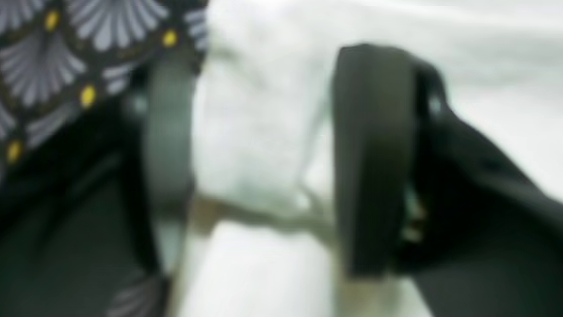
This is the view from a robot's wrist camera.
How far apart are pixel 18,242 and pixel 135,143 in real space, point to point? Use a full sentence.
As the crow flies, pixel 18,242 to pixel 135,143 is 24 millimeters.
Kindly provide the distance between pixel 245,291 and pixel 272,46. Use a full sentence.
Pixel 245,291 and pixel 272,46 sit about 54 millimeters from each other.
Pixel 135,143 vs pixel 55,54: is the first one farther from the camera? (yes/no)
No
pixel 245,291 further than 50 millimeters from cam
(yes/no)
Yes
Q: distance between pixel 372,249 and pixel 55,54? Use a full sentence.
The estimated distance from pixel 55,54 to pixel 372,249 is 114 millimeters.
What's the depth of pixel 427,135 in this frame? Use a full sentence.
In camera coordinates, pixel 427,135 has a depth of 85 millimeters.
